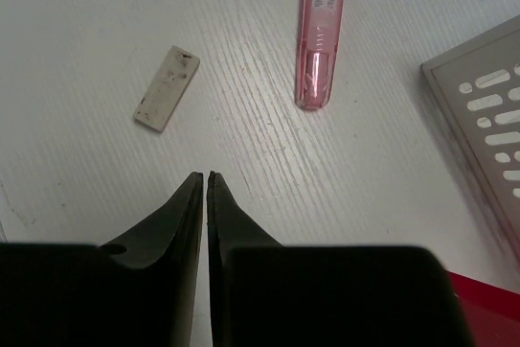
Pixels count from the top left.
Prompt: Which half of the frame is the worse place to drop a tool that must not touch the part of the white perforated file rack @ (477, 80), right or left?
Response: Right.

Prompt: Tapping the white perforated file rack @ (477, 80) on its right edge sends it which way, away from the centre or toward the centre of the image?
Response: Toward the centre.

